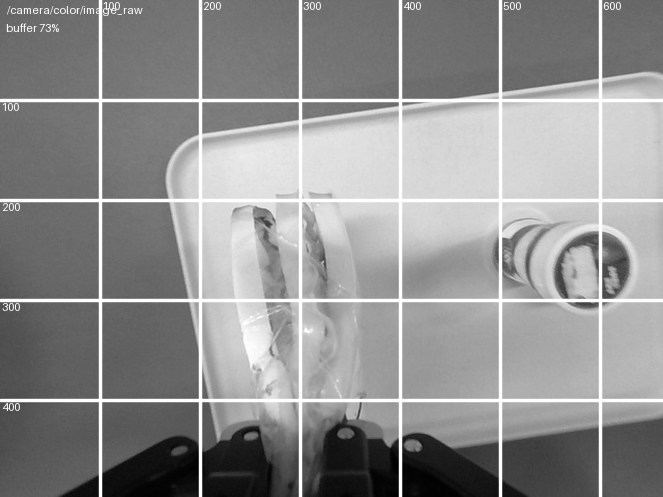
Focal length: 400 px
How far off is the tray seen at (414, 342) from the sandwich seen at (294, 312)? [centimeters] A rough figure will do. 18
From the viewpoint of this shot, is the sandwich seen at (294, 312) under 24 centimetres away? Yes.
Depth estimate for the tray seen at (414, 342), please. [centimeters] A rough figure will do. 31
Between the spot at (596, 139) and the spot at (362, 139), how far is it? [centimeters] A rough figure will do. 17
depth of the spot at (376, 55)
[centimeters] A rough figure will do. 28
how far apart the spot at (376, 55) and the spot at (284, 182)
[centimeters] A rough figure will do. 11
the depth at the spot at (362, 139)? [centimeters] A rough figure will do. 29
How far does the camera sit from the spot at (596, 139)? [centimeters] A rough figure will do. 29
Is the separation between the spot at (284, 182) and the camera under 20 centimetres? No.
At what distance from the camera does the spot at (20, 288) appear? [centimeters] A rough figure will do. 30
